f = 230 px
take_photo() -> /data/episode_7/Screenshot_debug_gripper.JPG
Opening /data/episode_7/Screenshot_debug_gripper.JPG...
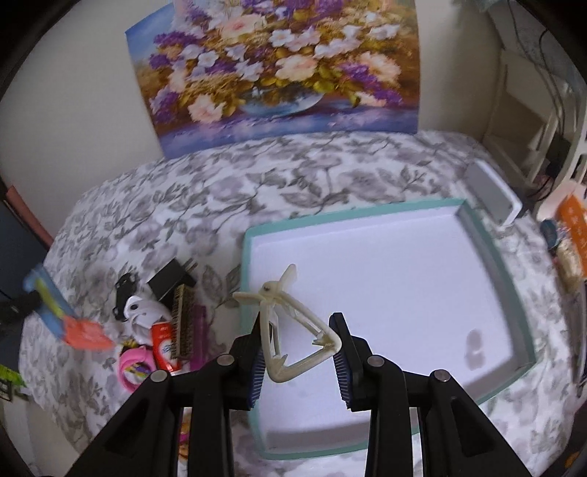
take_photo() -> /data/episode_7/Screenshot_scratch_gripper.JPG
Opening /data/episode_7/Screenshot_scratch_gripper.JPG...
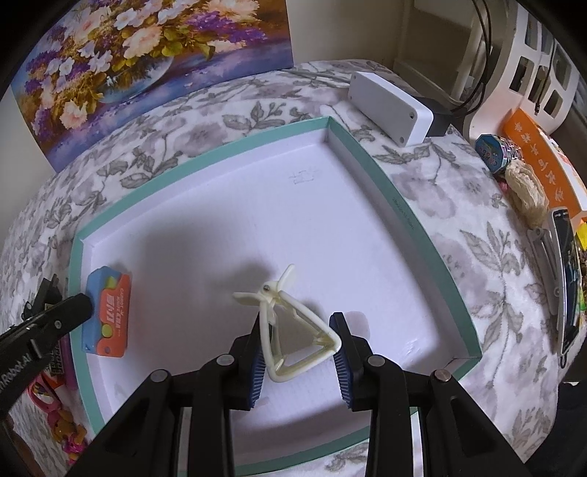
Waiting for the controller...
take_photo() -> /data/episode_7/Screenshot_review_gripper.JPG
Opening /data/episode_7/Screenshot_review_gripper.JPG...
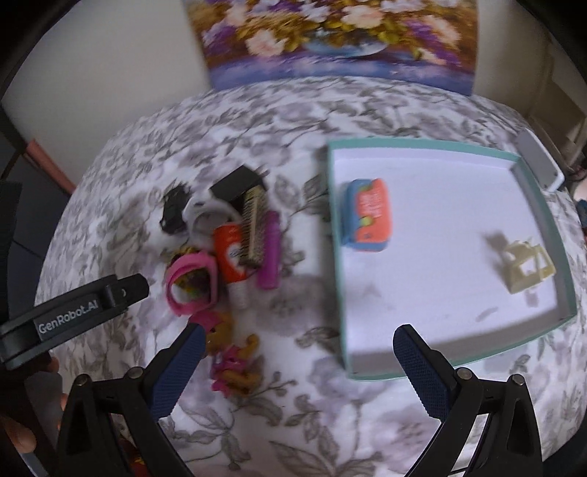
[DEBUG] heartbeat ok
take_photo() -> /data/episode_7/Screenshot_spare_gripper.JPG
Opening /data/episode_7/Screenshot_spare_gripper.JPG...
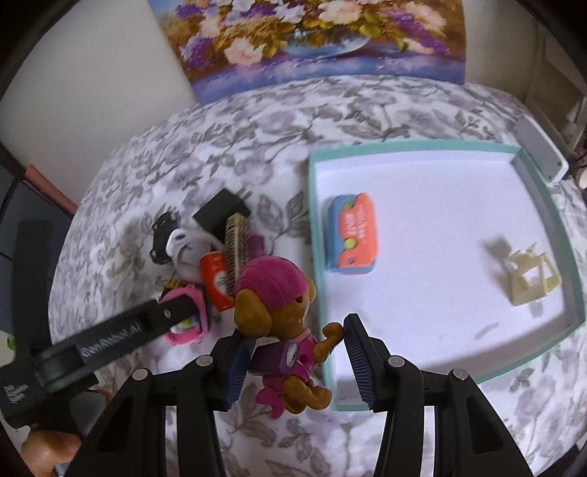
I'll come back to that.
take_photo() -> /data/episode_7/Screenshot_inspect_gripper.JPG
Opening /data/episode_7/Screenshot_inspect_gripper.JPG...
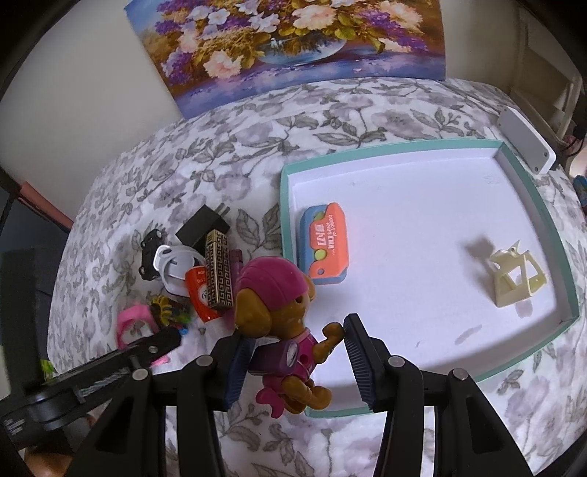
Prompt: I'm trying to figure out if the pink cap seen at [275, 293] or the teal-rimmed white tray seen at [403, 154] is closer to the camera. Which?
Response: the pink cap

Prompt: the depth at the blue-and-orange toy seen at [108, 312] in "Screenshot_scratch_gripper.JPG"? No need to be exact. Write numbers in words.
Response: one hundred twenty-seven millimetres

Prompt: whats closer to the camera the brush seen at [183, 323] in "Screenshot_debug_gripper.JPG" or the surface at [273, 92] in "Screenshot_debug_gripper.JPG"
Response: the brush seen at [183, 323] in "Screenshot_debug_gripper.JPG"

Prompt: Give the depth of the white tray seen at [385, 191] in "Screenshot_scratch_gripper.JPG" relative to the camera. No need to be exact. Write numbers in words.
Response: one hundred fifty-three millimetres

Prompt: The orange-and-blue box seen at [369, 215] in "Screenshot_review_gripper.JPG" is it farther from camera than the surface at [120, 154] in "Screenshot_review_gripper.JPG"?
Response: nope

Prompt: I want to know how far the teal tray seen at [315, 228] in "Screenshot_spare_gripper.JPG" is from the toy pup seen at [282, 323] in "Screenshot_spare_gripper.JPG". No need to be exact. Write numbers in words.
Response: one hundred four millimetres

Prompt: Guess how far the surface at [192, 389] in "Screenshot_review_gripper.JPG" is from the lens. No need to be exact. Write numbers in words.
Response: one hundred seventy-one millimetres

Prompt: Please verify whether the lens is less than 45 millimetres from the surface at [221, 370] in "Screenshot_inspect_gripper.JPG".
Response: nope

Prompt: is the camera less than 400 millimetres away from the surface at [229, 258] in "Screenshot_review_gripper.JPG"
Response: yep

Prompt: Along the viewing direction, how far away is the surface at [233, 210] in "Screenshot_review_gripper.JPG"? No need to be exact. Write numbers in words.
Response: one hundred ninety-nine millimetres

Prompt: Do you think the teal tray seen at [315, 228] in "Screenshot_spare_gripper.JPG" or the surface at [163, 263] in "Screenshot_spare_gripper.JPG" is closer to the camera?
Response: the teal tray seen at [315, 228] in "Screenshot_spare_gripper.JPG"

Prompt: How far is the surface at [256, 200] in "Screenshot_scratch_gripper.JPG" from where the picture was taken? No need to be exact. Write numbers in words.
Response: one hundred seventy-seven millimetres

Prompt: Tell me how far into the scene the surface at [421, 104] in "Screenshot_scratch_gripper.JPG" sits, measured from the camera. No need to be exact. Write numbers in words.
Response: one hundred sixty-four millimetres

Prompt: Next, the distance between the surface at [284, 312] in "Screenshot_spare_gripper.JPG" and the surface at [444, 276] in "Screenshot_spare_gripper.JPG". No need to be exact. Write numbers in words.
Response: one hundred forty-eight millimetres

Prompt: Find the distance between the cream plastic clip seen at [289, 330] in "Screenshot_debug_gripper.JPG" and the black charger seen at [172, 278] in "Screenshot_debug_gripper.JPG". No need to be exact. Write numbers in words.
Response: one hundred forty-five millimetres

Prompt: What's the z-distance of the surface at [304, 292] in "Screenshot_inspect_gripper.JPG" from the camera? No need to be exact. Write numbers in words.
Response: ninety-nine millimetres

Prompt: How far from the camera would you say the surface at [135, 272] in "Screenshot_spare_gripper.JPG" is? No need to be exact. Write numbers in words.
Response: two hundred fifty-nine millimetres

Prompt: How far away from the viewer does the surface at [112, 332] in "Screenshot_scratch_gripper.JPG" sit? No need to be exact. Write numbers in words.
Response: one hundred twenty-four millimetres

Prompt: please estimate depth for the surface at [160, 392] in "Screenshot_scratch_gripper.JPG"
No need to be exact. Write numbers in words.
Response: fifty-six millimetres

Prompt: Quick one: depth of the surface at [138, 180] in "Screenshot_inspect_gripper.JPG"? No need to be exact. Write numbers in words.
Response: three hundred seventy-six millimetres

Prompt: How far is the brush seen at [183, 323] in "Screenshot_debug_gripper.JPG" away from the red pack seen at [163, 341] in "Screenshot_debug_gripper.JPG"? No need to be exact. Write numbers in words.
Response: twenty-nine millimetres

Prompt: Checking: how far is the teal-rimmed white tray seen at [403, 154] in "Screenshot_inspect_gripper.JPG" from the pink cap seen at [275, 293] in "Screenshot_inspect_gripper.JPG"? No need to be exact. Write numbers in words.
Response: two hundred ten millimetres

